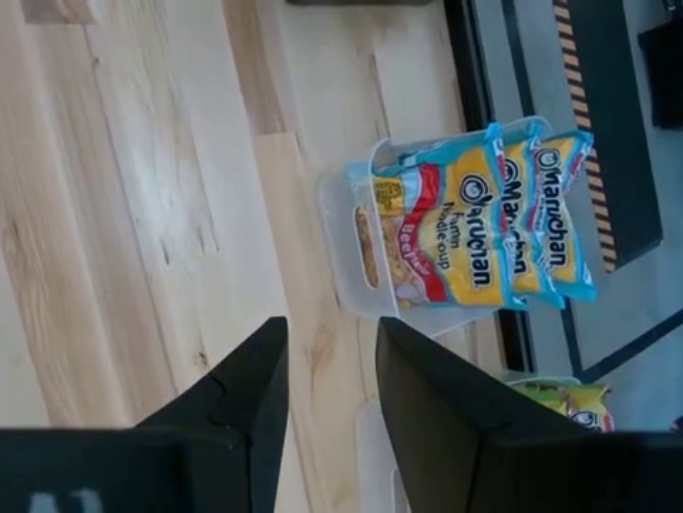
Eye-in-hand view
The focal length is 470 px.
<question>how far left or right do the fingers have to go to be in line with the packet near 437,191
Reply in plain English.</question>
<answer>The left-right offset of the packet near 437,191 with respect to the end effector is 9.5 centimeters to the right.</answer>
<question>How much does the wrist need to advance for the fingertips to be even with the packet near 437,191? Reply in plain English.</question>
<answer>The axial distance from the jaws to the packet near 437,191 is 23.9 centimeters.</answer>
